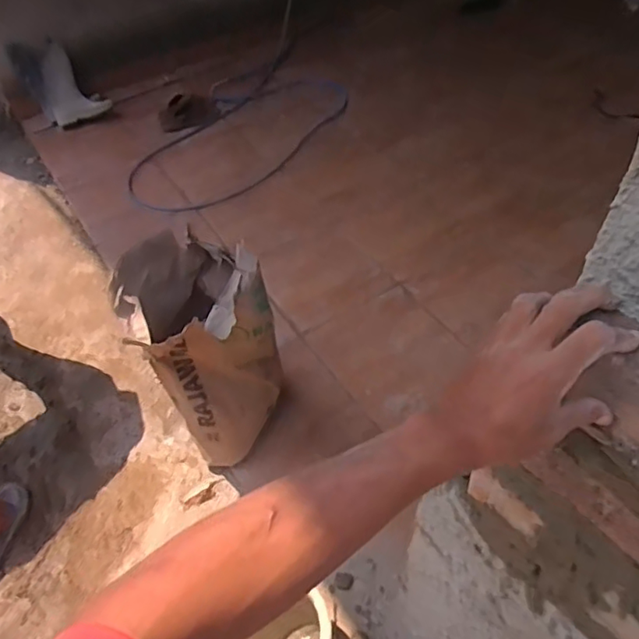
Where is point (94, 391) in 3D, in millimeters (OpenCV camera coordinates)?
(-662, 212, 1672)

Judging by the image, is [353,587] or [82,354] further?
[82,354]

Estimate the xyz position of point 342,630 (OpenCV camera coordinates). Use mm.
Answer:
(48, 650, 1186)

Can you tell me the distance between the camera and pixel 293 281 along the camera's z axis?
189.4 centimetres

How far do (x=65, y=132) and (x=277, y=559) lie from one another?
2.411 m

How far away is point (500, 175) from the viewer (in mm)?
2097

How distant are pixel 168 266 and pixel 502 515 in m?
0.885

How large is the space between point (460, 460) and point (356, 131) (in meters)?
2.107

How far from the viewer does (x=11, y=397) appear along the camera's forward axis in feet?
5.650

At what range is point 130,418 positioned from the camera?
1681 millimetres

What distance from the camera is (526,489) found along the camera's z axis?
0.546 metres

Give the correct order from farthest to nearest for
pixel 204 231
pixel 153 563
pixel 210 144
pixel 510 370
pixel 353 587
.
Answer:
pixel 210 144, pixel 204 231, pixel 353 587, pixel 510 370, pixel 153 563

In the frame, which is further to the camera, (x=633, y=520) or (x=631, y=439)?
(x=633, y=520)

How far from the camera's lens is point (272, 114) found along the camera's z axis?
2397mm

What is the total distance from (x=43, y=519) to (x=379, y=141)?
1759 mm

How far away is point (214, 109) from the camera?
2460 mm

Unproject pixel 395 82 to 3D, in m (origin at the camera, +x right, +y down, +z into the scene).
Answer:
(0.334, -1.040, 2.499)

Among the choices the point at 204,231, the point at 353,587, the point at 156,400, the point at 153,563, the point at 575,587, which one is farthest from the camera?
the point at 204,231

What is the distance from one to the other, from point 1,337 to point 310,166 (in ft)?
4.056

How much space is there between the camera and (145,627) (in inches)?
11.55

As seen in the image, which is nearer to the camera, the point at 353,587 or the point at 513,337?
the point at 513,337

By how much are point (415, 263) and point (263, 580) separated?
165.0cm

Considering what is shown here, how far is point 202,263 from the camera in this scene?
4.312ft
